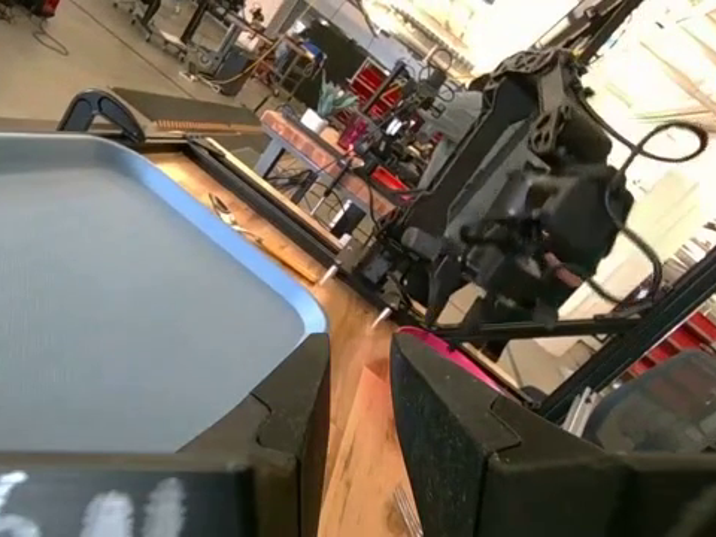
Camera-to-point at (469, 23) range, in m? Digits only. 4.53
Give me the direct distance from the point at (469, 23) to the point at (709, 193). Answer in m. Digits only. 2.61
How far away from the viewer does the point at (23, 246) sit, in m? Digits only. 0.35
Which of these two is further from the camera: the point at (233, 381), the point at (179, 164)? point at (179, 164)
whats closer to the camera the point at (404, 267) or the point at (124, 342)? point at (124, 342)
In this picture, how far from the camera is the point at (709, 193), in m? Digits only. 4.46
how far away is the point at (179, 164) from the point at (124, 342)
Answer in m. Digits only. 0.44
